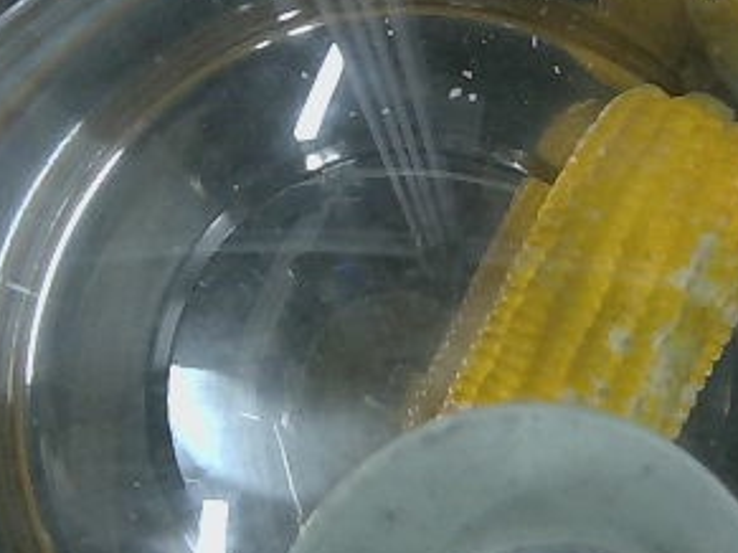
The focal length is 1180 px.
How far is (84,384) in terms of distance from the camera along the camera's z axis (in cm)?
23.8

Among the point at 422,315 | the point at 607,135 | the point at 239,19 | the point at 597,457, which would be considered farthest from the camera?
the point at 422,315

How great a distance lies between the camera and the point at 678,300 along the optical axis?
244 millimetres

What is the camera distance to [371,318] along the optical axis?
0.894 feet

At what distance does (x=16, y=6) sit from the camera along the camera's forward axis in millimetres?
189

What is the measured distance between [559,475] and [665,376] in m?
0.099

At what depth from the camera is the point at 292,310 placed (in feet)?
0.859

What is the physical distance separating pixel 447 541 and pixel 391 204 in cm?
11.4

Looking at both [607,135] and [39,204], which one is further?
[607,135]

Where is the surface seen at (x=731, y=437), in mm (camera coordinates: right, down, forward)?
(81, 36, 260)

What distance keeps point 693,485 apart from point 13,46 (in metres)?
0.124

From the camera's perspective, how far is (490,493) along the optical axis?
0.157 metres

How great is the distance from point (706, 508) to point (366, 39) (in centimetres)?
11.1

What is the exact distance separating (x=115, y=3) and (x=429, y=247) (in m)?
0.099

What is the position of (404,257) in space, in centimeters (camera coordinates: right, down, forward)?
(0.8, -0.4, 26.7)

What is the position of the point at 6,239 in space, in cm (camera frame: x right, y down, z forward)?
(-6.3, -0.7, 21.2)

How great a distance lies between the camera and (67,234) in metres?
0.222

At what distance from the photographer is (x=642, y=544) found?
15.5 centimetres

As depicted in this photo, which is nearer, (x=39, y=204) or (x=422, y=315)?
(x=39, y=204)

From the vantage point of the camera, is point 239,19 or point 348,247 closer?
point 239,19

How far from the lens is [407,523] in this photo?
0.158m

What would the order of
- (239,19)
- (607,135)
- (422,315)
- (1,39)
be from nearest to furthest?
(1,39) < (239,19) < (607,135) < (422,315)

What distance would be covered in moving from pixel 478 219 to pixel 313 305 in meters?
0.042
